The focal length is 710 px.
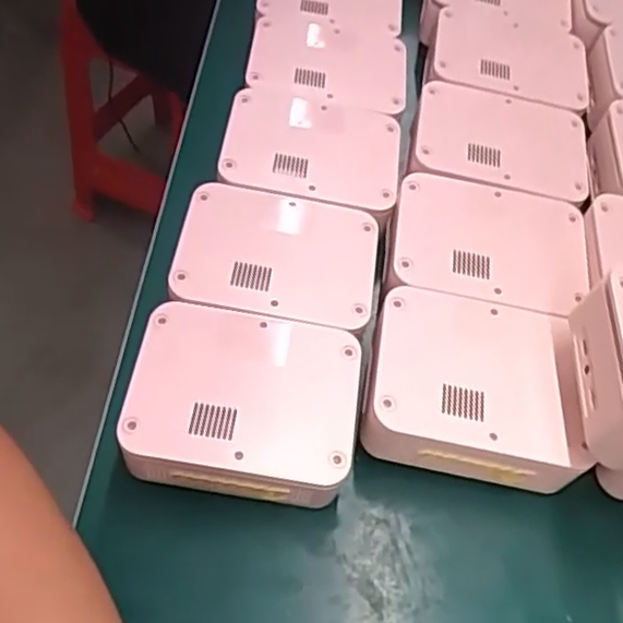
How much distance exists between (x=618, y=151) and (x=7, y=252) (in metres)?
1.30

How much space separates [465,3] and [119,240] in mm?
923

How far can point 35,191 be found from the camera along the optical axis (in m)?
1.44

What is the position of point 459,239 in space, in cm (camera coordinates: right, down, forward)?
(9.6, -4.7, 46.0)

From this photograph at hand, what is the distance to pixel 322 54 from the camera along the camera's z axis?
57.1 cm

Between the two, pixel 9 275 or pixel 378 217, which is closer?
pixel 378 217

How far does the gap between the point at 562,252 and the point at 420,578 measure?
0.23 m

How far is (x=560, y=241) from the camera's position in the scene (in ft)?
1.56

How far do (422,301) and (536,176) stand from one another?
0.14 meters

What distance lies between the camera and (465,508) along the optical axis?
1.371 feet

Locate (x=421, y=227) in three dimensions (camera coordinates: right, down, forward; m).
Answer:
(0.072, -0.055, 0.462)

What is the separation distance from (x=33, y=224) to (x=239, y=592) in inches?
48.31

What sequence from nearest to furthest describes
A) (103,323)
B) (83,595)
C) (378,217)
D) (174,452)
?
(83,595)
(174,452)
(378,217)
(103,323)

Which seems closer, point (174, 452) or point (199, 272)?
point (174, 452)

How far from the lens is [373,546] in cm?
40.7

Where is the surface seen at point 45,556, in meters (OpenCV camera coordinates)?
(-0.122, 0.113, 0.329)

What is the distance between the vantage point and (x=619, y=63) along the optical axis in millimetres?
552

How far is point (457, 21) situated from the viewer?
58.3 cm

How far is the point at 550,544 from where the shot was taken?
40.9 centimetres

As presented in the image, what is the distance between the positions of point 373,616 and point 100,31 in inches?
36.64

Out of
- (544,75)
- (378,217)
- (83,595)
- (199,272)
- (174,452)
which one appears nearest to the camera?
(83,595)

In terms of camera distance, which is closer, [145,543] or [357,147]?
[145,543]

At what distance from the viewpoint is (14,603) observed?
0.31 m
